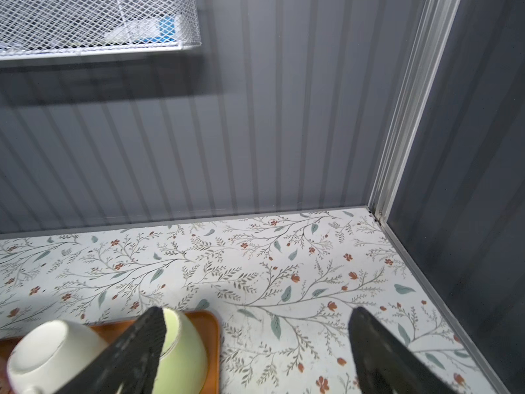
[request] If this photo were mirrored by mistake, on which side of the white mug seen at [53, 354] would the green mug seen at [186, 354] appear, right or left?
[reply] left
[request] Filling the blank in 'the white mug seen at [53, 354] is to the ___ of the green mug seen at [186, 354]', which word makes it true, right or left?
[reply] left
